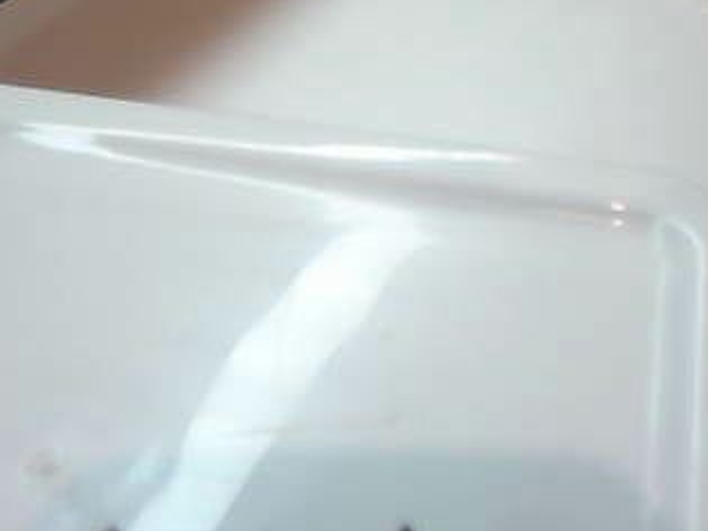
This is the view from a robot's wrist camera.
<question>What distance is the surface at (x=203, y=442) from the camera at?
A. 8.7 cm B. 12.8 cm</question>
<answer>B</answer>
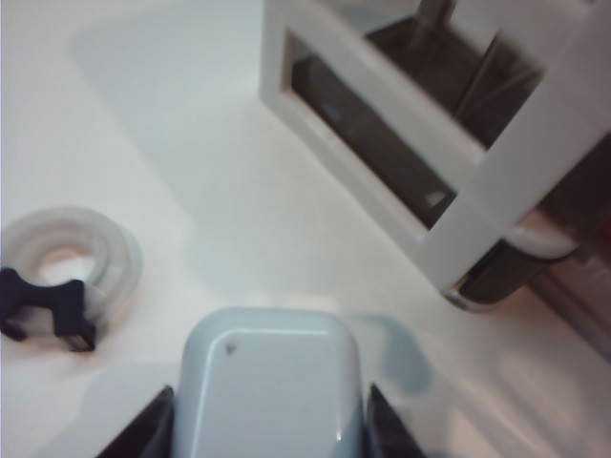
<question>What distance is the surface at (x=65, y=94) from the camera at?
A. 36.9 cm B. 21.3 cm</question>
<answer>B</answer>
